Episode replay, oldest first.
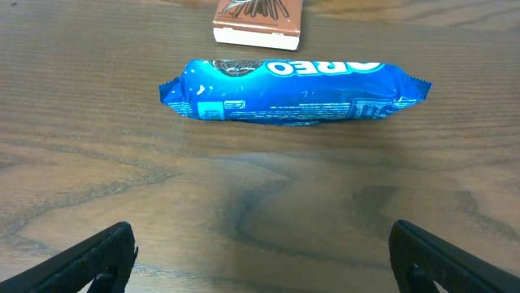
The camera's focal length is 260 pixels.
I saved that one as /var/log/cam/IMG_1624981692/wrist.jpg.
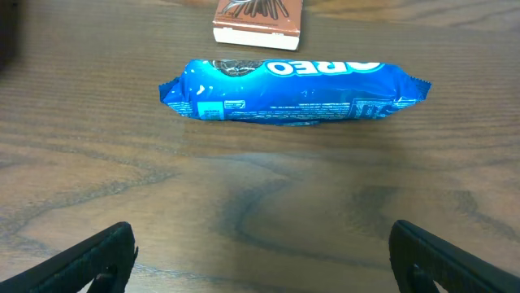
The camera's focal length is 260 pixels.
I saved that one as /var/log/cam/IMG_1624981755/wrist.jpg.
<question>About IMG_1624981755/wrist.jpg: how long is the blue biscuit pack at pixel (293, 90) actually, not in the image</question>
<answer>around 175 mm</answer>
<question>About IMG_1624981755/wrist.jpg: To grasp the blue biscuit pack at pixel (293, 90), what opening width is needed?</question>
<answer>around 46 mm</answer>
